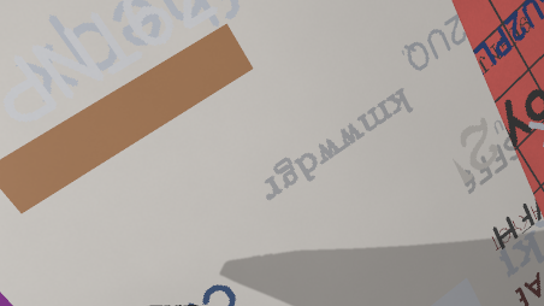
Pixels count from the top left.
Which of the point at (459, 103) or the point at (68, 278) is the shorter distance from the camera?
Should be the point at (68, 278).
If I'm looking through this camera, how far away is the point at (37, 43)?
About 3.7 inches.
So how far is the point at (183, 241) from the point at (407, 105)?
Best guess: 3.1 inches.
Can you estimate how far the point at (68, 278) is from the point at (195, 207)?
That's roughly 1.5 inches.
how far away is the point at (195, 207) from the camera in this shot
4.2 inches from the camera.
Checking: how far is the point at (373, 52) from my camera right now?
The depth is 4.5 inches.
